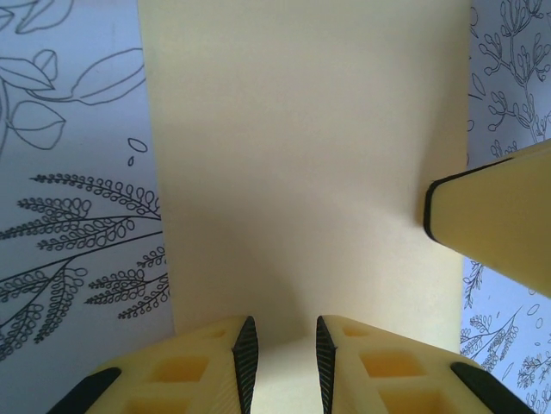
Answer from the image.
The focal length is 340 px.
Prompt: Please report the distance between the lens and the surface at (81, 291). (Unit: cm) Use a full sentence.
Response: The surface at (81, 291) is at a depth of 7.4 centimeters.

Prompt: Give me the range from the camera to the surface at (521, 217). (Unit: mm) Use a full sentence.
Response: Seen from the camera, the surface at (521, 217) lies at a depth of 69 millimeters.

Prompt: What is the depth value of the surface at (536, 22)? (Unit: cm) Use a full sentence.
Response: The range from the camera to the surface at (536, 22) is 15.1 centimeters.

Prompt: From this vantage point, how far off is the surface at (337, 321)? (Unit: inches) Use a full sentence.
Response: Seen from the camera, the surface at (337, 321) lies at a depth of 3.3 inches.

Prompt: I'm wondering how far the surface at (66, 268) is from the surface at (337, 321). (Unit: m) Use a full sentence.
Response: Measured in 3D, the distance from the surface at (337, 321) to the surface at (66, 268) is 0.064 meters.

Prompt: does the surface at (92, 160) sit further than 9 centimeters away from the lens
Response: No.

